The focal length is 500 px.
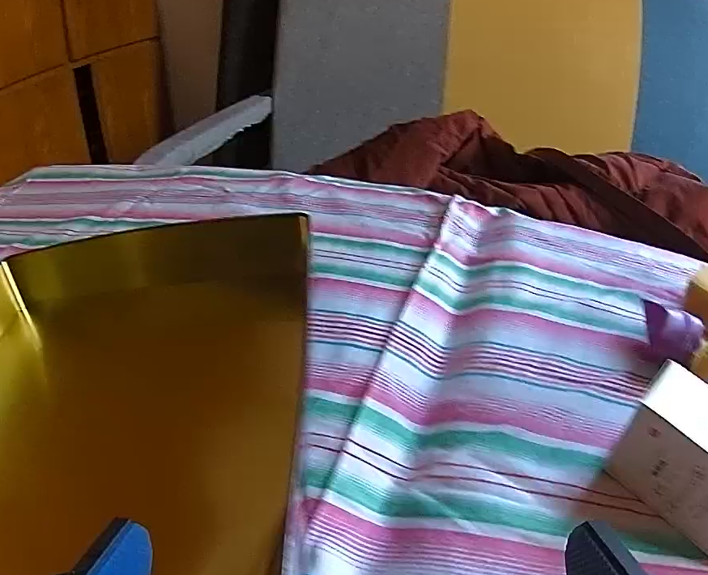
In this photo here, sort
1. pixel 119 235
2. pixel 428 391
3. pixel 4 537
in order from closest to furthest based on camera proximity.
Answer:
1. pixel 4 537
2. pixel 428 391
3. pixel 119 235

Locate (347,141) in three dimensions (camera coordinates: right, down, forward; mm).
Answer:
(-15, -320, 1056)

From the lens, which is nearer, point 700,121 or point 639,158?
point 639,158

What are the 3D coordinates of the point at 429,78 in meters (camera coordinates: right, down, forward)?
(0.150, -0.431, 0.949)

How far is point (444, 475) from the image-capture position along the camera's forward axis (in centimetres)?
23.2

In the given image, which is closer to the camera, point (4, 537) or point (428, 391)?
point (4, 537)

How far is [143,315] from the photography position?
0.36 meters

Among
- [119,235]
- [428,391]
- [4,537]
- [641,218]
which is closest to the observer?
[4,537]

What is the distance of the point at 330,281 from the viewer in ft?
1.24

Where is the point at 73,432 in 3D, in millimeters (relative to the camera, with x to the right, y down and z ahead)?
(-172, 82, 260)

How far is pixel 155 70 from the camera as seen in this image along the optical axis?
4.413 feet

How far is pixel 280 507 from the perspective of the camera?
218mm

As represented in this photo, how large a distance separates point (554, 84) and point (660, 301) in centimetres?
66.3

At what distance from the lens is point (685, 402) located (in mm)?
202

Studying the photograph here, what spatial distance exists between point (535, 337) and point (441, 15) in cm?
83.0

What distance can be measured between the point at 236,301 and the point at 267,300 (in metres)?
0.02

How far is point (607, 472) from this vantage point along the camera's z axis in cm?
22.6

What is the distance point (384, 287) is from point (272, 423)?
0.15m

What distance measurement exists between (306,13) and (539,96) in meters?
0.52

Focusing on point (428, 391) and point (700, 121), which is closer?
point (428, 391)

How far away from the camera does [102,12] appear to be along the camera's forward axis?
1072 millimetres

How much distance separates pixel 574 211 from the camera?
552mm

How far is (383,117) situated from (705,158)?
676 mm
